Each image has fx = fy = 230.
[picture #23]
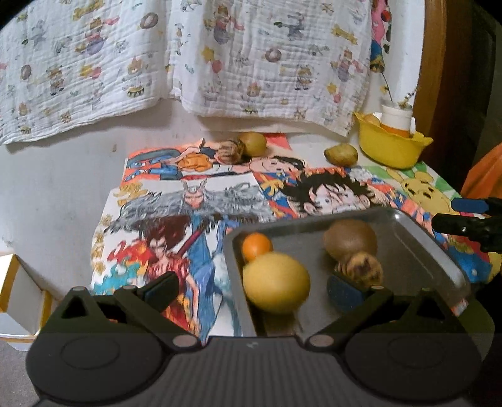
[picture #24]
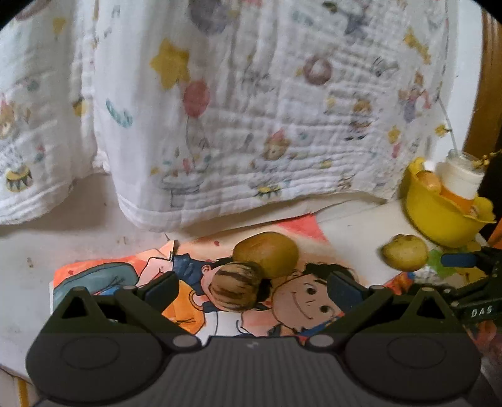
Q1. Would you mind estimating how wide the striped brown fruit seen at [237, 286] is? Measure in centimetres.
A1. 4.8 centimetres

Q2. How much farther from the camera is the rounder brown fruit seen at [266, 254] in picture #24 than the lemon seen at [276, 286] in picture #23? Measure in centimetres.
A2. 5.6 centimetres

